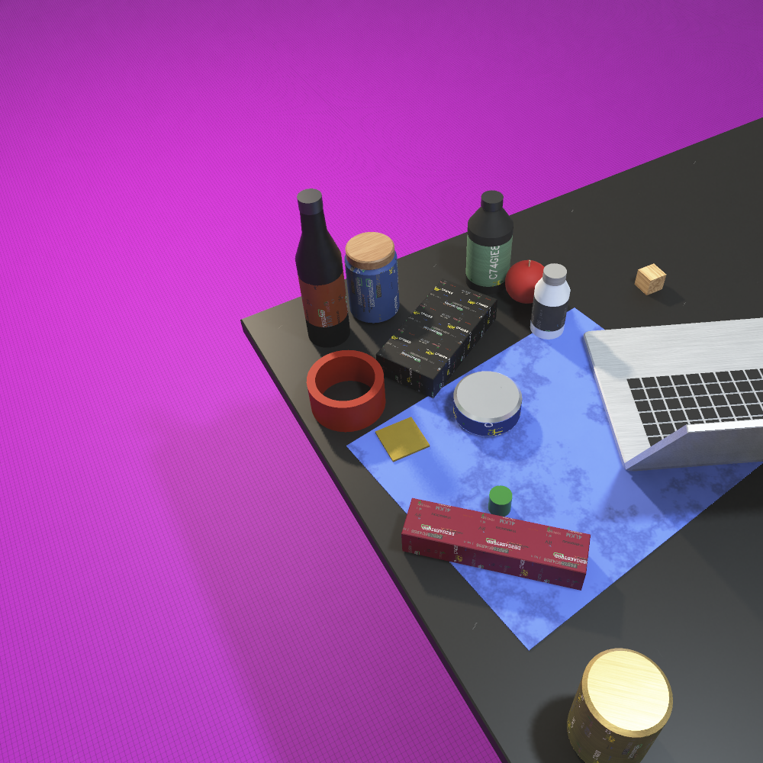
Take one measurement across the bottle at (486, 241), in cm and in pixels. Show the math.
Real size ≈ 6.1 cm
Opposite edges: (467, 240), (511, 244)
Size in the image = sqrt((511 - 467)^2 + (244 - 240)^2) = 44 px
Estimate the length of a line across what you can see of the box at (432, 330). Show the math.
Real size ≈ 9.5 cm
Opposite edges: (411, 314), (465, 356)
Size in the image = sqrt((465 - 411)^2 + (356 - 314)^2) = 68 px
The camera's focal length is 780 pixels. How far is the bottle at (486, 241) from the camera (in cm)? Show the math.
Depth = focal length * real size / size in the image = 780 * 6.1 / 44 = 108.1 cm
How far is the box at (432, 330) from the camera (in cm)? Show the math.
Depth = focal length * real size / size in the image = 780 * 9.5 / 68 = 109.0 cm
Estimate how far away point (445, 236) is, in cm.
223.7
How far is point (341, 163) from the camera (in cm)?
251.3
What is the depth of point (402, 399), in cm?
101.8
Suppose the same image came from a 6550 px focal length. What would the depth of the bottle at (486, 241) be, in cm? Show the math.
Depth = focal length * real size / size in the image = 6550 * 6.1 / 44 = 908.1 cm
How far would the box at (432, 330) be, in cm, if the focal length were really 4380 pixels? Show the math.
Depth = focal length * real size / size in the image = 4380 * 9.5 / 68 = 611.9 cm
